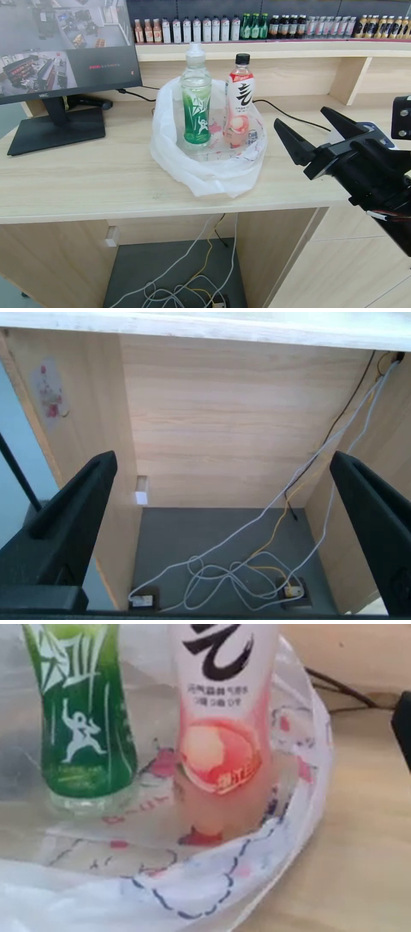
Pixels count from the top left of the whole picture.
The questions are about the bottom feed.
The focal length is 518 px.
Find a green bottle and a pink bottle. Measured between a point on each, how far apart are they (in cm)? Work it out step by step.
Green bottle: at (73, 684), depth ≈ 33.1 cm
Pink bottle: at (220, 684), depth ≈ 29.4 cm
Difference in the image plane ≈ 9.0 cm
Depth difference = 33.1 - 29.4 = 3.7 cm
Distance = √(difference in the image plane² + depth difference²) = √(9.0² + 3.7²) = 9.7 cm
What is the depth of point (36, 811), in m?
0.374
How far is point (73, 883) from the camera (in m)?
0.299
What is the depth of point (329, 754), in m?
0.340
